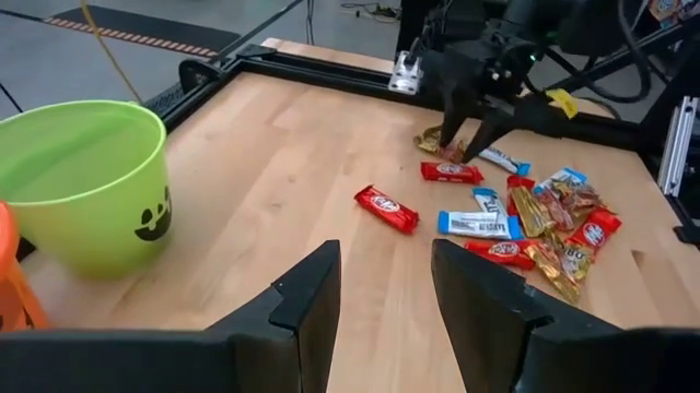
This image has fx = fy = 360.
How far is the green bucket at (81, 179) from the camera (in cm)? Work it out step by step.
Actual size ≈ 16.9 cm
Edges: (81, 100), (90, 277)
Size in the image = √((90 − 81)² + (277 − 100)²) = 177 px
Distance from the camera = focal length × actual size / size in the image = 360 × 16.9 / 177 = 34.4 cm
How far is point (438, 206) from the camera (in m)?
0.453
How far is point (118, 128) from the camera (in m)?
0.355
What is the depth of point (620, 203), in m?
0.493
